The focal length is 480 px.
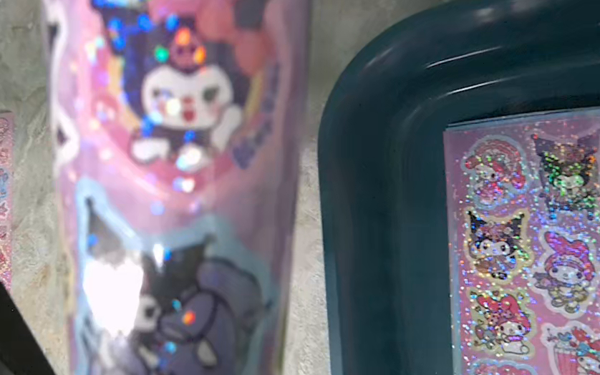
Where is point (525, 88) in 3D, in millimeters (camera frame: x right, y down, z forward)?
(92, -41, 244)

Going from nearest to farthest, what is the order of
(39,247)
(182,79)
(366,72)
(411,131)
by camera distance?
(182,79) < (366,72) < (411,131) < (39,247)

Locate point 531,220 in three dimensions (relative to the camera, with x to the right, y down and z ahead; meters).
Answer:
(0.092, 0.012, 0.240)

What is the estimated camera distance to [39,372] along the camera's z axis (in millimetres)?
133

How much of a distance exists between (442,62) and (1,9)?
1.270 ft

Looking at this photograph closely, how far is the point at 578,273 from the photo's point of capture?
236 millimetres

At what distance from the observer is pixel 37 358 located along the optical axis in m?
0.136

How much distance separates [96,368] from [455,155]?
21.6 cm

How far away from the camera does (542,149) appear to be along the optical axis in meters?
0.240

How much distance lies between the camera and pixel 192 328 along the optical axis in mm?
57

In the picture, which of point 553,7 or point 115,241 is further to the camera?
point 553,7

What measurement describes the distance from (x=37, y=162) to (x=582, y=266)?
357 millimetres

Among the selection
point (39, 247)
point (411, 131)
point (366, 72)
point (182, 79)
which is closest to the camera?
point (182, 79)

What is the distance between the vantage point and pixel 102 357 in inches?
2.28

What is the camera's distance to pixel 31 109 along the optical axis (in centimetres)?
37.6

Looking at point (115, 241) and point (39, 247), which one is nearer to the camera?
point (115, 241)

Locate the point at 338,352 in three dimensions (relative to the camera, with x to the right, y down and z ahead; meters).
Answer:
(0.013, 0.063, 0.215)

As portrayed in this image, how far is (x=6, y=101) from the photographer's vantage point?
389mm

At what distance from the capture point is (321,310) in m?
0.283

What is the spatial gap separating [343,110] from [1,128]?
33.6 cm

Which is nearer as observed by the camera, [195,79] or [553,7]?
[195,79]

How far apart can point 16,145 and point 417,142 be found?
0.326 meters

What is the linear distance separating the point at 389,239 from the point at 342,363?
6.7 centimetres
